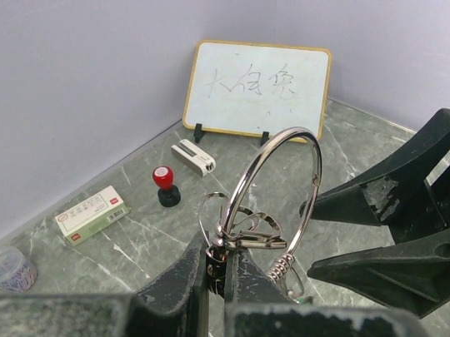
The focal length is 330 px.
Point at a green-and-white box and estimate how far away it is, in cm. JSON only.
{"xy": [87, 218], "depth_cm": 55.5}
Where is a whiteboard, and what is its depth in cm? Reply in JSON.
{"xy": [250, 89], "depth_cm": 70.5}
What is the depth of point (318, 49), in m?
0.695
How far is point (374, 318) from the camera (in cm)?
3.3
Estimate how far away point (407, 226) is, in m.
0.236
